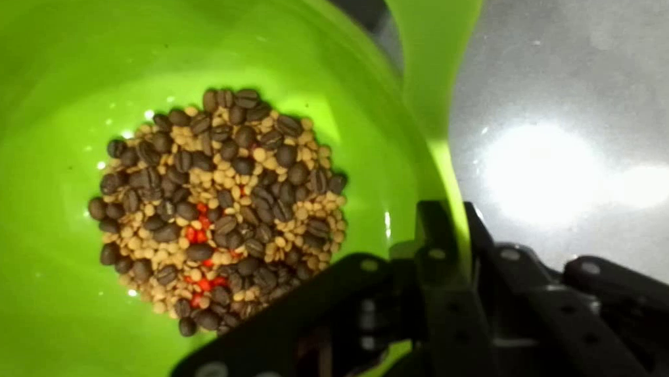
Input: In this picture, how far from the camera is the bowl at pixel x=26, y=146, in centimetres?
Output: It's about 21.5 centimetres away.
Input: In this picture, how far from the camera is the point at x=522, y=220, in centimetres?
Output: It's about 25.3 centimetres away.
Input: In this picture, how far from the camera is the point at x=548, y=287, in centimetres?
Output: It's about 10.3 centimetres away.
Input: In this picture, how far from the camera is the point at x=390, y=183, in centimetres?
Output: It's about 20.9 centimetres away.
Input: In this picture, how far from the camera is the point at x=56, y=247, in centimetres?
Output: It's about 23.1 centimetres away.
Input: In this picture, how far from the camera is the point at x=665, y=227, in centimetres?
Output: It's about 24.6 centimetres away.
